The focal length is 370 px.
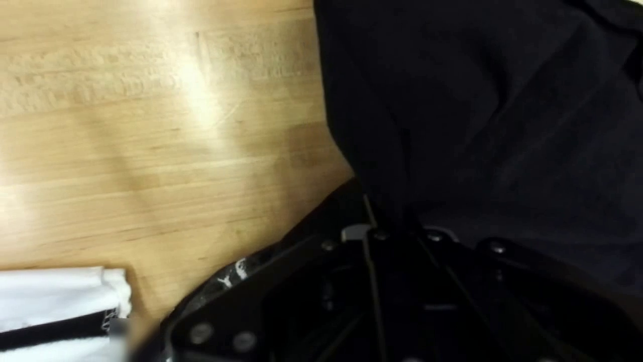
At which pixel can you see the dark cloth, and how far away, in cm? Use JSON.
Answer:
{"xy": [477, 126], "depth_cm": 21.0}

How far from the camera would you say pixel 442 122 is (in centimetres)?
20.6

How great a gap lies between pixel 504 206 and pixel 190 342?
208 mm

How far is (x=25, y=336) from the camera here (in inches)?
8.79

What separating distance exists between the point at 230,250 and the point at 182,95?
9.5cm

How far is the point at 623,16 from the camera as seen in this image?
0.197 meters

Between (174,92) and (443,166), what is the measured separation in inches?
6.04

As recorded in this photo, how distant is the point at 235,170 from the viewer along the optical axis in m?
0.207

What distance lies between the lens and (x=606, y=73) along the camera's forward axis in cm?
20.8

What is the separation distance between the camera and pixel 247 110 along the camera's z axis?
195 millimetres

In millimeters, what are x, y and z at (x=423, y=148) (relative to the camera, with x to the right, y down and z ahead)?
(58, -19, 211)

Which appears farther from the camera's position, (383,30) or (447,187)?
(447,187)

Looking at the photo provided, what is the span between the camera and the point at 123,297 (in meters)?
0.219

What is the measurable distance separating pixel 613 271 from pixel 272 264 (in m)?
0.267

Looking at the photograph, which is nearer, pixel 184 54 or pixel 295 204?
pixel 184 54

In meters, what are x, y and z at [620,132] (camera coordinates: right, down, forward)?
(0.180, -0.029, 0.223)

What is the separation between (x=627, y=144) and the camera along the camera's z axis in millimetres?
226
